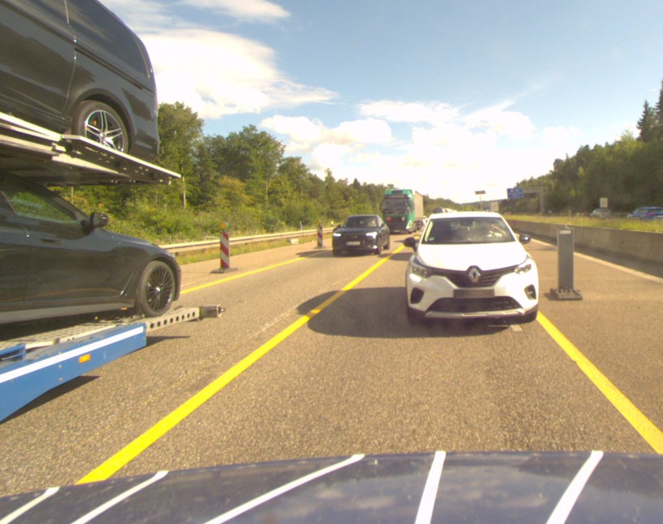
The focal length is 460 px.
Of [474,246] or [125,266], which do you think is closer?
[125,266]

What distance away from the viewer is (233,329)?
7853 millimetres

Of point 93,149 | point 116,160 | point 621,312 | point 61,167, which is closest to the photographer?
point 61,167

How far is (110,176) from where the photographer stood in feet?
16.7

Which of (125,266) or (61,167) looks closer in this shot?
(61,167)

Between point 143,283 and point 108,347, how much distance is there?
105 centimetres

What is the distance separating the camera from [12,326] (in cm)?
438

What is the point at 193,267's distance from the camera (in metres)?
18.3

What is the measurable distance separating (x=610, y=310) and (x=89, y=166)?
23.6ft

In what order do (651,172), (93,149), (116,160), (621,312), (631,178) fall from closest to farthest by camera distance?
(93,149), (116,160), (621,312), (651,172), (631,178)

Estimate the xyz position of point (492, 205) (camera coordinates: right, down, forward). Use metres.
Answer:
(26.64, -9.09, 71.42)

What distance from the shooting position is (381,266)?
15.4 m

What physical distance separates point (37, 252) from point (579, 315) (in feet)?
21.9

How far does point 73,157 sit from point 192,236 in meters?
29.5

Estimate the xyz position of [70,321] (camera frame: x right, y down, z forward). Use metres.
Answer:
(-2.25, 0.50, 5.00)

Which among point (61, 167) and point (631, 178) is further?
point (631, 178)

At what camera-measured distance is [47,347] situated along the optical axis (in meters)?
5.30

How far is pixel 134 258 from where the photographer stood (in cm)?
592

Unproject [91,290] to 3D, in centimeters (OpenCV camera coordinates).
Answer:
(-217, 23, 517)

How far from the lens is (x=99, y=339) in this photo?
230 inches

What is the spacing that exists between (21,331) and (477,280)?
4.36 meters

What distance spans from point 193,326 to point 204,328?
13 cm

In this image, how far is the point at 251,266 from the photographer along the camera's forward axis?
17600mm
